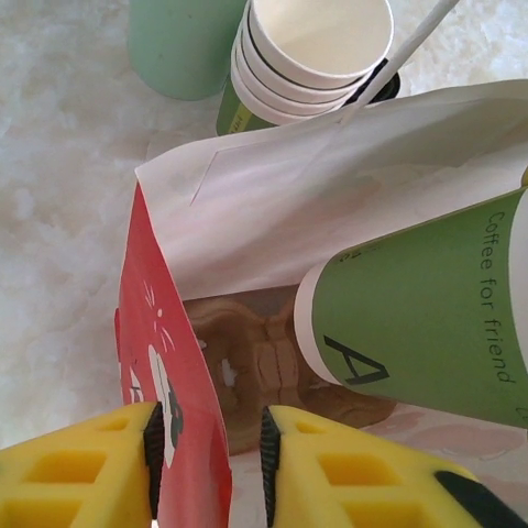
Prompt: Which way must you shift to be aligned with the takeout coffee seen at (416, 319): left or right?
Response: Right, that's it.

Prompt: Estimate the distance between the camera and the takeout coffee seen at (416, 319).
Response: It's roughly 13.5 centimeters from the lens.

